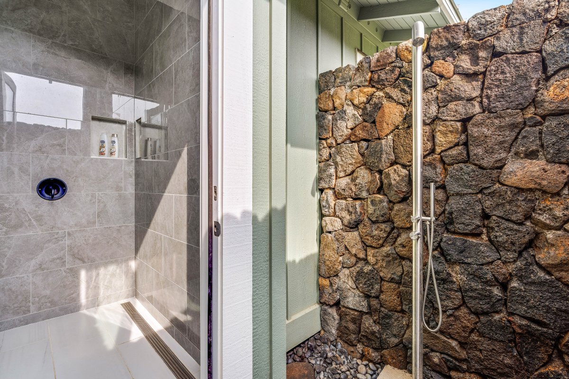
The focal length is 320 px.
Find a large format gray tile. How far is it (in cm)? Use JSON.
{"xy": [76, 65], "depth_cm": 236.7}
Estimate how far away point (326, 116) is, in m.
2.063
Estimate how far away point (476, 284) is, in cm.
153.8
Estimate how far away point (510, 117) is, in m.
1.445
